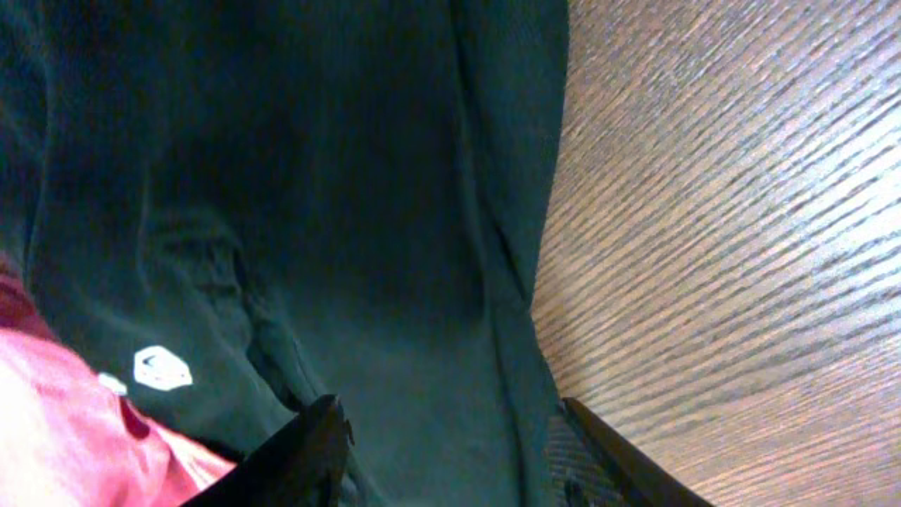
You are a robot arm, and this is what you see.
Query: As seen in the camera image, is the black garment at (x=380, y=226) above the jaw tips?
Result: Yes
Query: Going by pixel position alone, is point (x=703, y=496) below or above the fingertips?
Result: Below
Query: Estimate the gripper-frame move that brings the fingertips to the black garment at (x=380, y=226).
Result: Left 0.019 meters; up 0.023 meters; forward 0.050 meters
